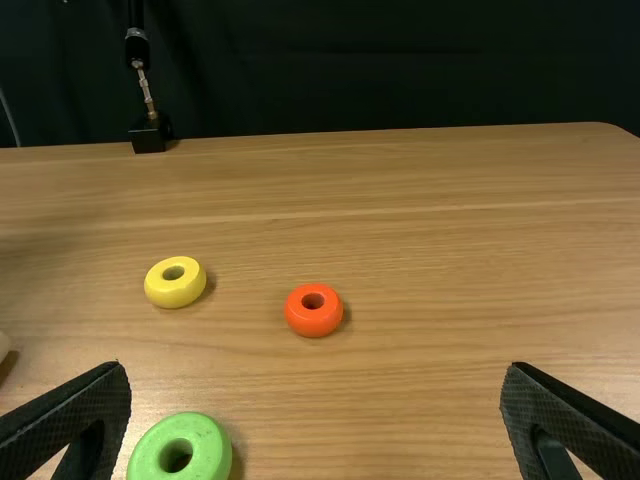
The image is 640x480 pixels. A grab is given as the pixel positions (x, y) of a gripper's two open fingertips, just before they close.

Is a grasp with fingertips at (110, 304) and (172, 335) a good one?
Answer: No

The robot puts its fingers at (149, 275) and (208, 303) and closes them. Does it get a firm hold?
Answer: Yes

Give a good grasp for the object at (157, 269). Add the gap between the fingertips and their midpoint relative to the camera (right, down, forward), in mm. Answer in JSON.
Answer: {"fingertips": [[135, 303], [218, 274]], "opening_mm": 70, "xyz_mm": [-113, 39, 325]}

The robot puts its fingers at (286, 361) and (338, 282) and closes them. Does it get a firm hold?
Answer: Yes

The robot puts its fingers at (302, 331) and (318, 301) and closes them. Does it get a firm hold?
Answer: No

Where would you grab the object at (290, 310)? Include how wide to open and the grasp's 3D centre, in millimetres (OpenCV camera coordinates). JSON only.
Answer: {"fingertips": [[271, 319], [357, 315]], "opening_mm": 65, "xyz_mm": [1, 57, 294]}

